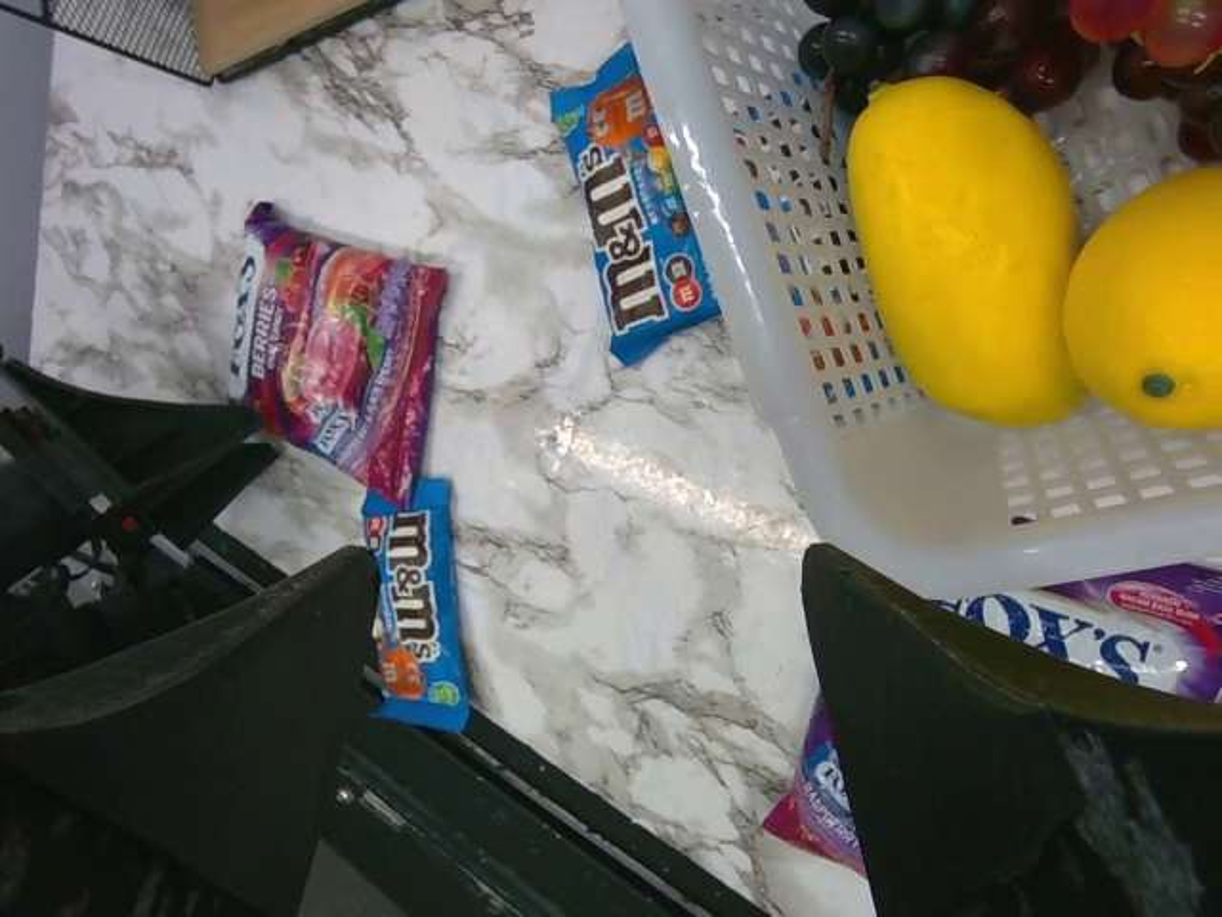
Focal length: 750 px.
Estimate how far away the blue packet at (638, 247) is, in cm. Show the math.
True size ~ 12.0 cm
Edge pixels: (587, 84), (667, 338)
Size in pixels = sqrt((667 - 587)**2 + (338 - 84)**2) = 266 px
Depth = focal length * true size / size in pixels = 750 * 12.0 / 266 = 33.8 cm
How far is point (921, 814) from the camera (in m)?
0.091
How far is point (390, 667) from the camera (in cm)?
42.7
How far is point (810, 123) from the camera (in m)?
0.269
